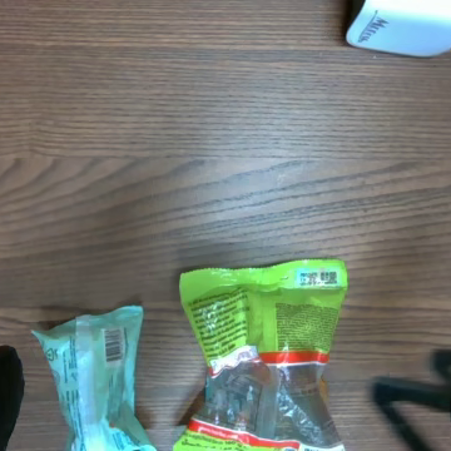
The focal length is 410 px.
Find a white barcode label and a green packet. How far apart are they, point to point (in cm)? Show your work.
White barcode label: pixel (113, 333), depth ≈ 31.9 cm
Green packet: pixel (88, 345), depth ≈ 30.9 cm
Difference in the image plane ≈ 1.8 cm
Depth difference = 31.9 - 30.9 = 1.0 cm
Straight-line distance = √(difference in the image plane² + depth difference²) = √(1.8² + 1.0²) = 2.1 cm
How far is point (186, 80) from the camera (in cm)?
33.7
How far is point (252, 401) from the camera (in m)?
0.313
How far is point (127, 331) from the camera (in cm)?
32.3
